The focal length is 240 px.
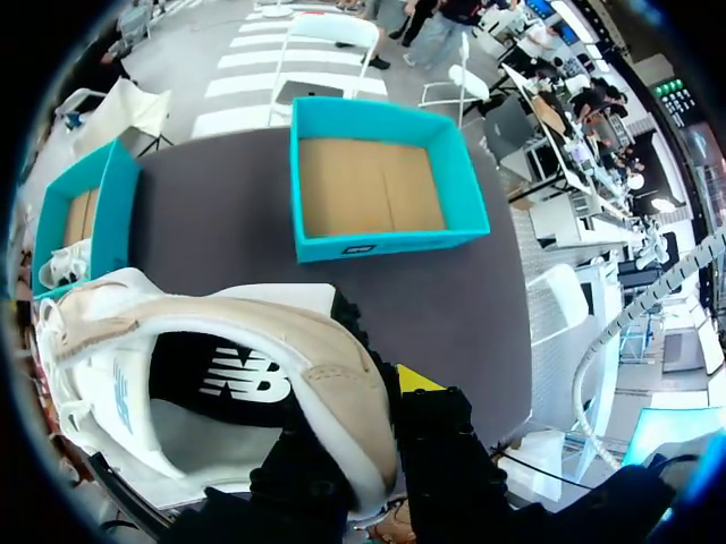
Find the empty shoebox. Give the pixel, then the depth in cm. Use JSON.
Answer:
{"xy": [380, 187], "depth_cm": 52.1}

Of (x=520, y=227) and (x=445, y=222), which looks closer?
(x=445, y=222)

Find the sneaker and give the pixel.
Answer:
(227,374)

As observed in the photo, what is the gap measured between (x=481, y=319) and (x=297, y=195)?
0.532m

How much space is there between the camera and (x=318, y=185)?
46.8 centimetres

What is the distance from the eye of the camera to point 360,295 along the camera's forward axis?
1.580ft

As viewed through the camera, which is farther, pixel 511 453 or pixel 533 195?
pixel 533 195

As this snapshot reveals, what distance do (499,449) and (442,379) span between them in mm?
1669

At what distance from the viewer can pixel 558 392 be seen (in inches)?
77.63

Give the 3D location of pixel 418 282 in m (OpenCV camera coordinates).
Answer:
(0.087, 0.009, 0.534)

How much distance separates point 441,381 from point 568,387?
9.705ft

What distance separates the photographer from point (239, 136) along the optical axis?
413 mm

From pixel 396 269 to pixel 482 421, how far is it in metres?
0.519

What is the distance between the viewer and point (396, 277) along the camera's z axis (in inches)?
20.31

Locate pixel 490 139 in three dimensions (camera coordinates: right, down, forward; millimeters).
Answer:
(719, -900, 1237)

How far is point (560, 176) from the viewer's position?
3.967 feet

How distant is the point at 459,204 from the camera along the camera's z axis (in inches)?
20.30

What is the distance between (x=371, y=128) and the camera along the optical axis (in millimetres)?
477

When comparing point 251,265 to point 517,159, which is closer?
point 251,265
